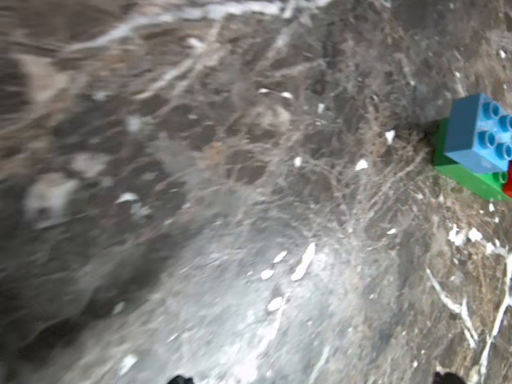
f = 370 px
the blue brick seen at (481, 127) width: 3.7 cm
